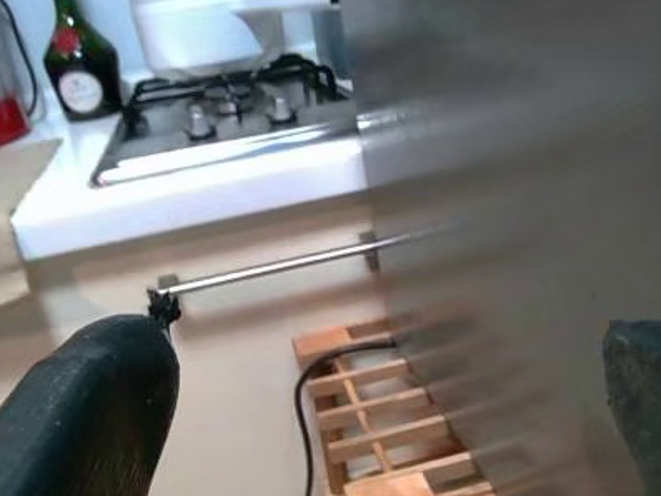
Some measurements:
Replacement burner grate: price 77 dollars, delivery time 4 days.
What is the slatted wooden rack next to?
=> A shiny metal panel
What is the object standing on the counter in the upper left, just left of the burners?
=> It is a dark glass bottle with a round pale label and a red seal.
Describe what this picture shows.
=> A tilted view of a kitchen shows a gas stove set in a white counter with a dark bottle beside it, a metal rail below, a wooden rack with a black cable, a large metal surface on the right, and dark gripper fingers at the edges.
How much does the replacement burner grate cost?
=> The replacement burner grate costs 77 dollars.
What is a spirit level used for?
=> A spirit level is used to check whether a surface is perfectly horizontal or vertical.
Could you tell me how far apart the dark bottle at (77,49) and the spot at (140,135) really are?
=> 0.281 meters
